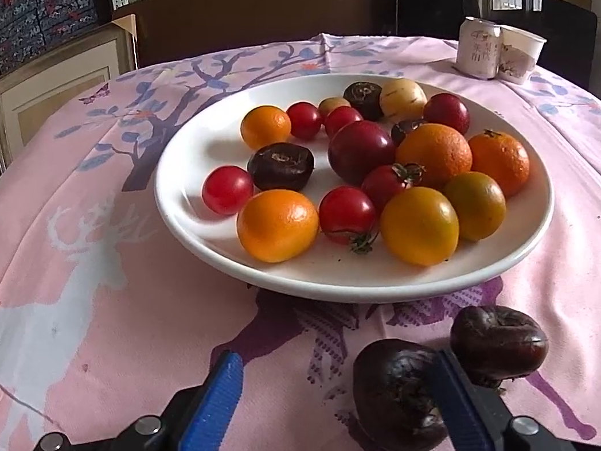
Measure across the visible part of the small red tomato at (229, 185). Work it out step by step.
Physical size ≈ 3.0 cm
Endpoints: (209, 209), (244, 169)
Apparent size = √((244 − 209)² + (209 − 169)²) = 53 px
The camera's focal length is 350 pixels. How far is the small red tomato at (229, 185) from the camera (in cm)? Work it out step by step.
Distance = focal length × physical size ÷ apparent size = 350 × 3.0 ÷ 53 = 19.8 cm
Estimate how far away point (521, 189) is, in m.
0.20
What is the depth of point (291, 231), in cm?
16.0
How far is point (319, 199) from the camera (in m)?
0.21
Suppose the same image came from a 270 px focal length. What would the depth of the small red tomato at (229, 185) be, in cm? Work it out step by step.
Distance = focal length × physical size ÷ apparent size = 270 × 3.0 ÷ 53 = 15.3 cm
